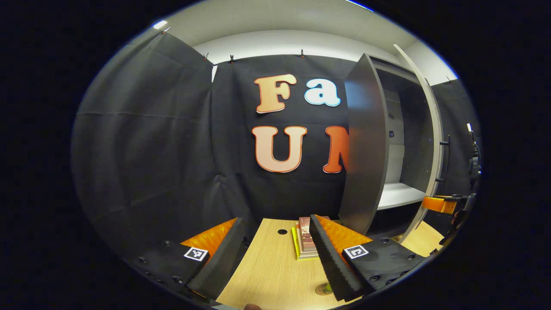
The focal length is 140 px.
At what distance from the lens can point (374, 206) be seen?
316 millimetres

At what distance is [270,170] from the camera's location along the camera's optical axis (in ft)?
2.701

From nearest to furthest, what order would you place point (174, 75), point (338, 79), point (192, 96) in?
point (174, 75) < point (192, 96) < point (338, 79)

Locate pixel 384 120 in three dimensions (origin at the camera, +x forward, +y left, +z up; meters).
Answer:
(0.286, -0.312, 0.117)

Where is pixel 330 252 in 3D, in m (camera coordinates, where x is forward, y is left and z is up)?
(0.071, -0.040, -0.080)

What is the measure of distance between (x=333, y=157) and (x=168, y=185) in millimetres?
856

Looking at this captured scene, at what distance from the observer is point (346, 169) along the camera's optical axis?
28.74 inches

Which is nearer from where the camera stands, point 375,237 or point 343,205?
point 375,237

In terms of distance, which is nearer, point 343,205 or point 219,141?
point 343,205

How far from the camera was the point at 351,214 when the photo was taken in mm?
491

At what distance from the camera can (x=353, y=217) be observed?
456 mm

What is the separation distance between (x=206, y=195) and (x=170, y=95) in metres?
0.645

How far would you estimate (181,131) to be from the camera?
1.801 feet

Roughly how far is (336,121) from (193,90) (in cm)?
85.4

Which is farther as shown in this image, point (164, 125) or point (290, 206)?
point (290, 206)

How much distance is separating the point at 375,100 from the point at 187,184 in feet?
2.871

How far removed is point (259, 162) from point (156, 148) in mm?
579

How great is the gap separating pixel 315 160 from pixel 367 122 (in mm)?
415

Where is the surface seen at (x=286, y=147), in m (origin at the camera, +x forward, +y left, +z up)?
(0.788, -0.067, 0.061)

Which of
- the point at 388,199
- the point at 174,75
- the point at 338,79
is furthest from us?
the point at 338,79

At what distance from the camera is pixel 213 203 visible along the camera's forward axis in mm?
738

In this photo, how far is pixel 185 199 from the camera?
1.785 ft

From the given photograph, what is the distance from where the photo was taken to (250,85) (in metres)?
0.785
